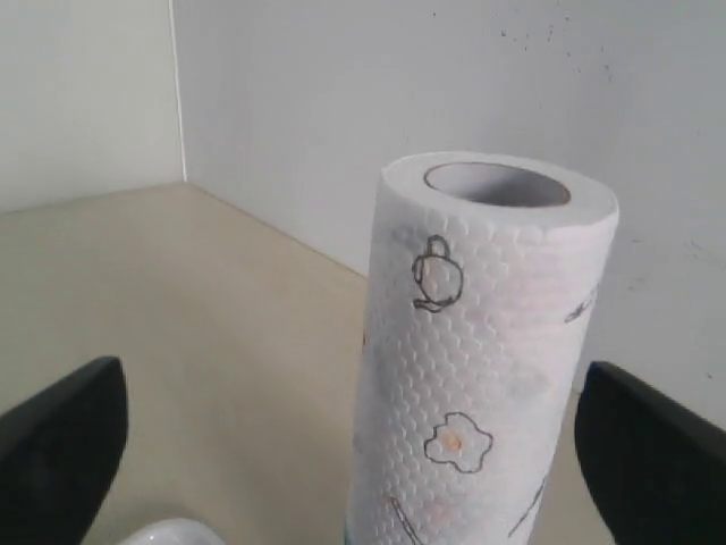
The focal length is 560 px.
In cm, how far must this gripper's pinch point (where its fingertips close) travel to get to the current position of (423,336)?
4.0

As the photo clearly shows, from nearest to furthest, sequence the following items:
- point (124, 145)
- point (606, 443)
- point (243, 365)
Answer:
point (606, 443) < point (243, 365) < point (124, 145)

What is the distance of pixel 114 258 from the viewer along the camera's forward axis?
713 mm

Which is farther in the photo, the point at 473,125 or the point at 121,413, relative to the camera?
the point at 473,125

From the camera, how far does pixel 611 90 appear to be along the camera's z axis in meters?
0.412

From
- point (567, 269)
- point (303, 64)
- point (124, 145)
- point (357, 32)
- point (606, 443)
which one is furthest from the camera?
point (124, 145)

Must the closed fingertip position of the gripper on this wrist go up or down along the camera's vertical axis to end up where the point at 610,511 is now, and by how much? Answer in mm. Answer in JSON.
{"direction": "down", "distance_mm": 18}

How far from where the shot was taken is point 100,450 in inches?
4.21

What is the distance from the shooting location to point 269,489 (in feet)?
1.241

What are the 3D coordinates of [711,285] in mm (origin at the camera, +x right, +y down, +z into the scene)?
(245, 24, 395)

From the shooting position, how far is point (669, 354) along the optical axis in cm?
43.0

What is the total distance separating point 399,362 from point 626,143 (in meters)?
0.328

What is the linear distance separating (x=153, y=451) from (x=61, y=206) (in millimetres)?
612

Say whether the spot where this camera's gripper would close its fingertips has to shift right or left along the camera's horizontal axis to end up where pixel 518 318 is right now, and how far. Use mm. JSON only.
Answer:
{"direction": "right", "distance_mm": 41}

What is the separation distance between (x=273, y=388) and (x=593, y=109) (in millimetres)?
341

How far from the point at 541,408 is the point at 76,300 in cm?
56.5

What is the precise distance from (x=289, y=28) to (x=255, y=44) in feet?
0.271

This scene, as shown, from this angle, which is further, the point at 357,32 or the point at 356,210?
the point at 356,210

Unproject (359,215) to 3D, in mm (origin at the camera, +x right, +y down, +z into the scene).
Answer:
(-3, -43, 672)

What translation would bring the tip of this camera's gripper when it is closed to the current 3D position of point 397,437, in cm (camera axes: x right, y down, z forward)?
(1.2, 2.7, 5.7)

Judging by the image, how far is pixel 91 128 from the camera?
0.864 metres

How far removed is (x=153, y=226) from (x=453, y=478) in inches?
28.98

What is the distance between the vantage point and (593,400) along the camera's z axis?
114 mm

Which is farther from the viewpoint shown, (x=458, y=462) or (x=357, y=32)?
(x=357, y=32)

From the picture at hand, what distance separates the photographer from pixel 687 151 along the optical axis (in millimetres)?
384

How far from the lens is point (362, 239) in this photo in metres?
0.679

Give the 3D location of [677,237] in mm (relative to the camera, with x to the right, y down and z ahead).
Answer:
(226, -9, 404)
